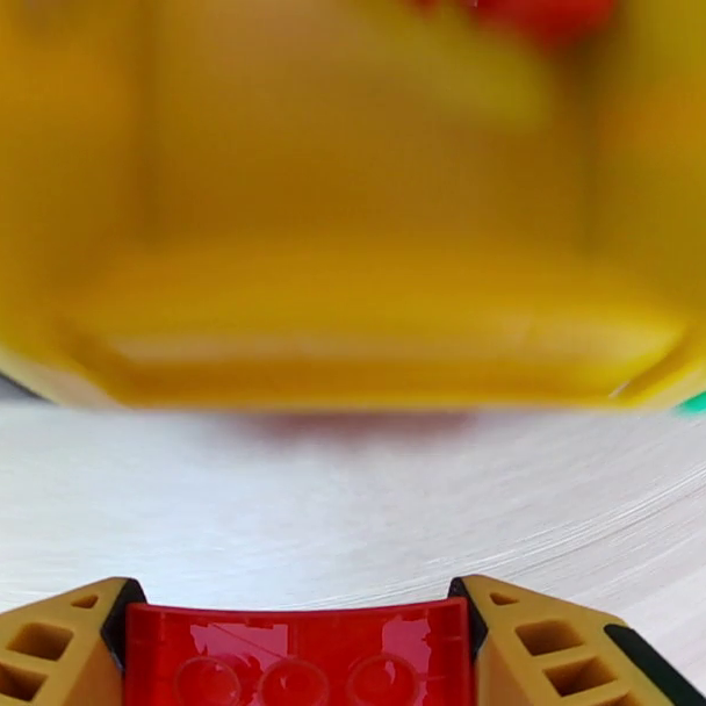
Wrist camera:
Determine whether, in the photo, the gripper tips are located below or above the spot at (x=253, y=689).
above
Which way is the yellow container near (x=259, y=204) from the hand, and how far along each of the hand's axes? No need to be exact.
left: 0.01 m, then up: 0.07 m, then forward: 0.04 m
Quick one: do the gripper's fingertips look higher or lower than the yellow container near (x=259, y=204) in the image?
lower
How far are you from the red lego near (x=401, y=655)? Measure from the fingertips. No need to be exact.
0.03 m
